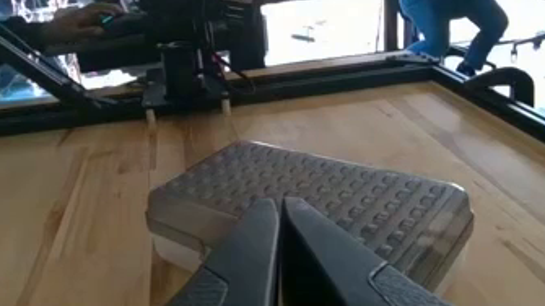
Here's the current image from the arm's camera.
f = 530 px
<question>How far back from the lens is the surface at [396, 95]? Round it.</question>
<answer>Somewhere near 0.74 meters.</answer>
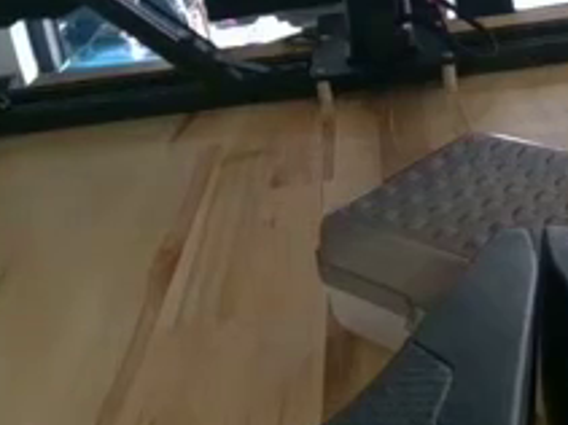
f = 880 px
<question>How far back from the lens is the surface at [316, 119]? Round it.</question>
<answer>Somewhere near 0.69 meters.</answer>
